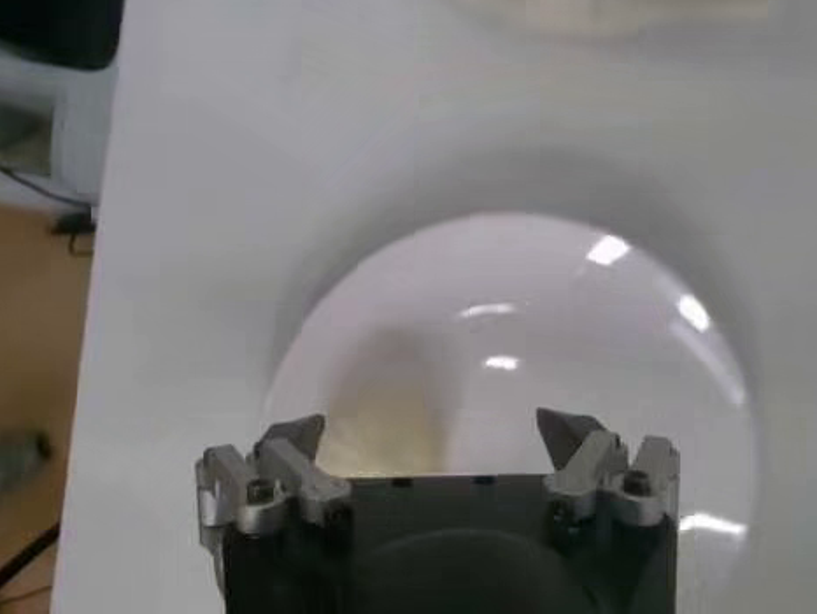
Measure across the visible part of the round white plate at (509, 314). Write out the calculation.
Real size ≈ 29.6 cm
Edge pixels: (328, 296), (754, 464)
Apparent size = √((754 - 328)² + (464 - 296)²) = 458 px
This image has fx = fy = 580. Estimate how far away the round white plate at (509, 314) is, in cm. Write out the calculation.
Distance from the camera = focal length × real size / apparent size = 580 × 29.6 / 458 = 37.5 cm
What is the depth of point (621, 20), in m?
0.384
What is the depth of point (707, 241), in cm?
39.0
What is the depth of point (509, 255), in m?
0.368
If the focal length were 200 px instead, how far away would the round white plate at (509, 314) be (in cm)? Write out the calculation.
Distance from the camera = focal length × real size / apparent size = 200 × 29.6 / 458 = 12.9 cm
